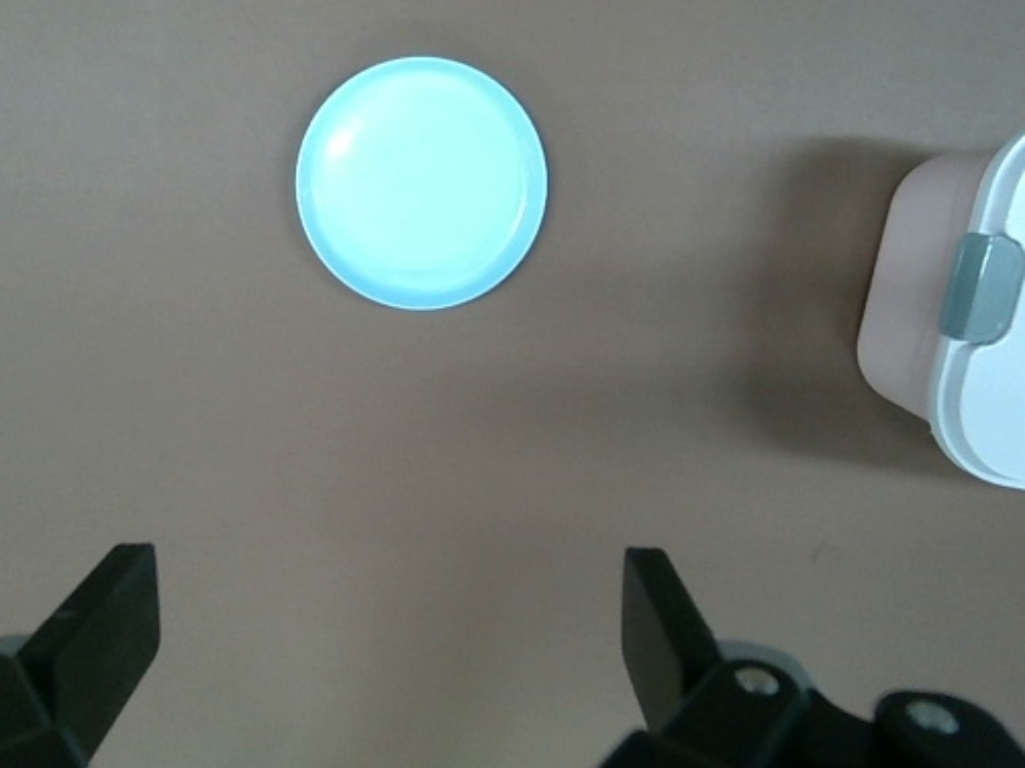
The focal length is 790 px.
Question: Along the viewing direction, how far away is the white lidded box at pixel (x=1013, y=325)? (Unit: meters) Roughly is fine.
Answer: 0.47 meters

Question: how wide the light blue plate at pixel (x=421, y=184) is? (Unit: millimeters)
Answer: 188 millimeters

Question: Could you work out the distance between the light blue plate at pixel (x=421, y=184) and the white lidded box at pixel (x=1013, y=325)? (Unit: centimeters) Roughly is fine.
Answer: 40 centimeters

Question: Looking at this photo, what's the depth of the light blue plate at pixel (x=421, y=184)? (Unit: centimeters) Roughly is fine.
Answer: 60 centimeters

